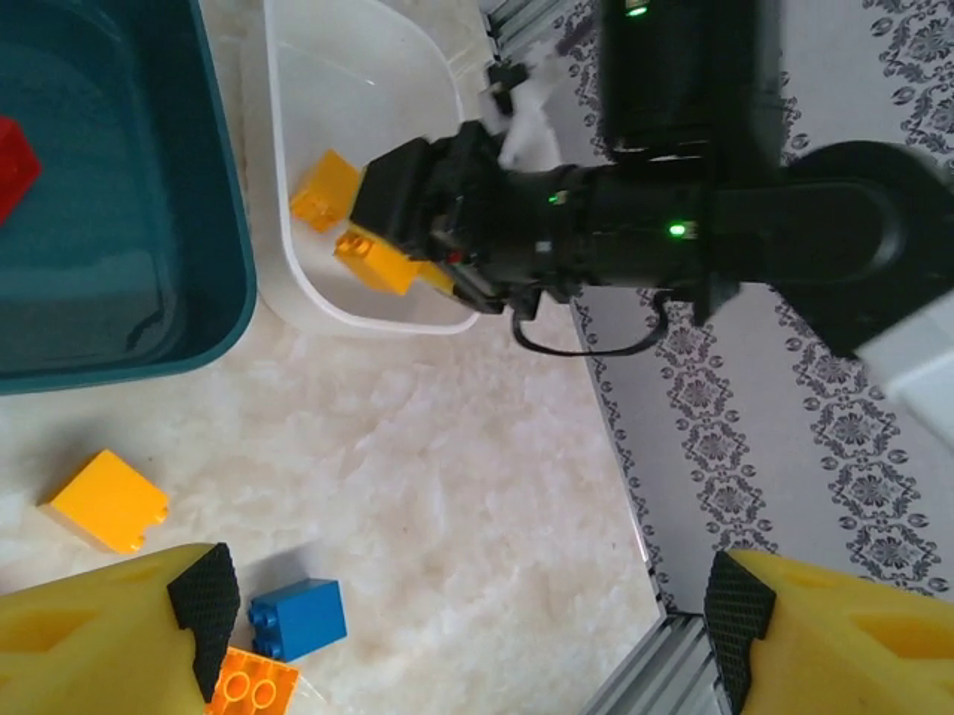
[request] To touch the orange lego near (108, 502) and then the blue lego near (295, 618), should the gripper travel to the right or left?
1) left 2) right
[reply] 2
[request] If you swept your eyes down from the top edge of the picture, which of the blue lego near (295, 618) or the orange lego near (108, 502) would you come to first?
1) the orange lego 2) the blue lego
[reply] 1
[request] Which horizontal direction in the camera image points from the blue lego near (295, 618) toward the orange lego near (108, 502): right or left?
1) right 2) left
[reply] 2
